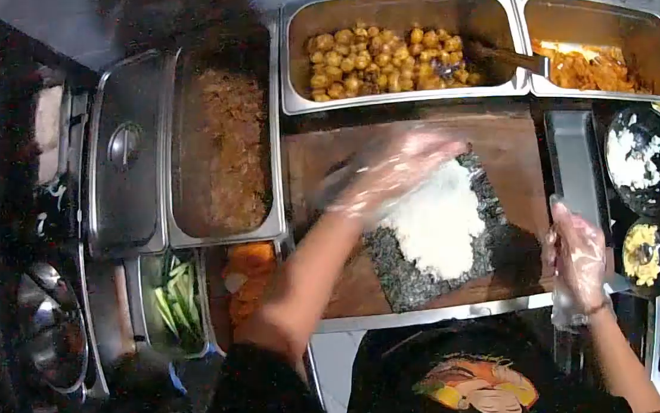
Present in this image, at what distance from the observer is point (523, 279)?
47.9 centimetres

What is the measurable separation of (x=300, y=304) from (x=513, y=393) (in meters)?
0.22

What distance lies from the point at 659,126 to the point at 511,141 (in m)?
0.32

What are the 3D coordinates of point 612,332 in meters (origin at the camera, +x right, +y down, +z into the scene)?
(0.315, 0.142, 0.303)

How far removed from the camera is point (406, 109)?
0.55m

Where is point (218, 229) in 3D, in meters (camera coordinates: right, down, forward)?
(-0.182, 0.035, 0.571)

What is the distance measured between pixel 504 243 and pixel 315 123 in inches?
13.32

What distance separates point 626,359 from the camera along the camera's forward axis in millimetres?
282

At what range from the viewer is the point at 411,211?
511mm

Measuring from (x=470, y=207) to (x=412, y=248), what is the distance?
10.4cm

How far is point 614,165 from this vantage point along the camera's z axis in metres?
0.48

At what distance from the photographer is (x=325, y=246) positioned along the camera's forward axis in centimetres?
37.0

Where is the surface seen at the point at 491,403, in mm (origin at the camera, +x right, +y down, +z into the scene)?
(130, 166, 252)

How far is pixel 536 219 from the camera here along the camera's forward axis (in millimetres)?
483

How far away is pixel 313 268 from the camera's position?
365mm

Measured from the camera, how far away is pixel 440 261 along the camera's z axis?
49.9 cm

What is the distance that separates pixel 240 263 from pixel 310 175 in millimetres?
176

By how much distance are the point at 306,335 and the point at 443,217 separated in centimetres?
26.8
